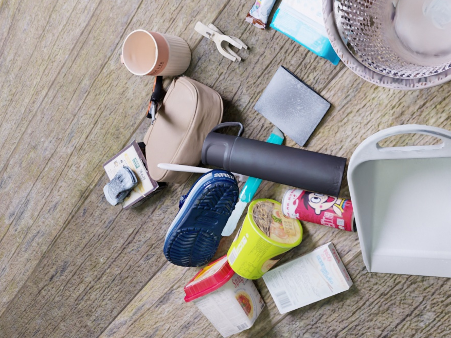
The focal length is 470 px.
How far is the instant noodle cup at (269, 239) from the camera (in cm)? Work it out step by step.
Edges: (236, 274), (293, 218)
Real span across the line of sight ≈ 14.5 cm
Apparent span = √((293 - 236)² + (274 - 218)²) = 80 px
Distance from the camera = focal length × real span / apparent span = 470 × 14.5 / 80 = 85.2 cm
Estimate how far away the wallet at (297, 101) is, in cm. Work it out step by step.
Edges: (266, 86), (317, 126)
Real span across the line of sight ≈ 11.5 cm
Apparent span = √((317 - 266)² + (126 - 86)²) = 65 px
Distance from the camera = focal length × real span / apparent span = 470 × 11.5 / 65 = 83.2 cm
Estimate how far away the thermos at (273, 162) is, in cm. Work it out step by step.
Edges: (204, 139), (342, 176)
Real span across the line of sight ≈ 24.6 cm
Apparent span = √((342 - 204)² + (176 - 139)²) = 143 px
Distance from the camera = focal length × real span / apparent span = 470 × 24.6 / 143 = 80.9 cm
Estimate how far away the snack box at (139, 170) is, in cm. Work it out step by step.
Edges: (119, 151), (145, 200)
Real span across the line of sight ≈ 11.8 cm
Apparent span = √((145 - 119)² + (200 - 151)²) = 55 px
Distance from the camera = focal length × real span / apparent span = 470 × 11.8 / 55 = 100.8 cm
